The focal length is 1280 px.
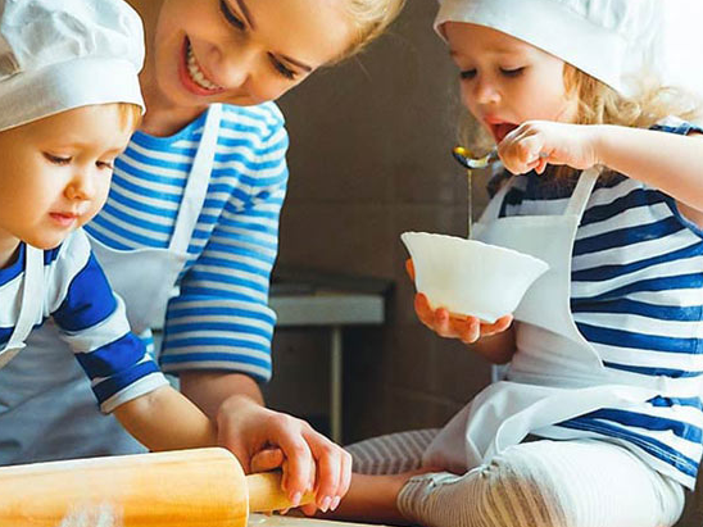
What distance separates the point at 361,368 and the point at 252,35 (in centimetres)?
113

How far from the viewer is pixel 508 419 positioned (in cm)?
125

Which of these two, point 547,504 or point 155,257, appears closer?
point 547,504

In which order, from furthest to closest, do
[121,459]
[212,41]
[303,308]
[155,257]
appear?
[303,308] → [155,257] → [212,41] → [121,459]

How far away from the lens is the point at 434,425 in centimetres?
198

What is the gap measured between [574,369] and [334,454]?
32cm

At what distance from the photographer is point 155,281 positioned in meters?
1.38

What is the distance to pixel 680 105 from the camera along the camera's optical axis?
134cm

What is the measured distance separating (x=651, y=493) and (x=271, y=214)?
20.9 inches

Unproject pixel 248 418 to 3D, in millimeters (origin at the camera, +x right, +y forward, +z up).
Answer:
(-91, 1131, -137)

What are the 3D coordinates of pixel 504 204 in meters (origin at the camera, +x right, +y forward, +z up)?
(0.16, 1.39, 0.06)

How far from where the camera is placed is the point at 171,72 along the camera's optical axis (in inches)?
47.2

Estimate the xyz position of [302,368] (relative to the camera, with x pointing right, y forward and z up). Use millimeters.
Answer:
(-81, 2092, -171)

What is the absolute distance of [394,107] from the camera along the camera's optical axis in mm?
2094

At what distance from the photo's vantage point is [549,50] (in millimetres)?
1259

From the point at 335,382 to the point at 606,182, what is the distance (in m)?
0.91

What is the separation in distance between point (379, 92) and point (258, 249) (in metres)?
0.77

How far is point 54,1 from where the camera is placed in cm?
99

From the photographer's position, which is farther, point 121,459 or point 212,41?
point 212,41

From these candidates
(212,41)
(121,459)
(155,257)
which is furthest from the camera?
(155,257)

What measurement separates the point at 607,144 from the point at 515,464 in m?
0.30

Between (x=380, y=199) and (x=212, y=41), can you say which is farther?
(x=380, y=199)

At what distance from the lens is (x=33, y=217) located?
1010 mm
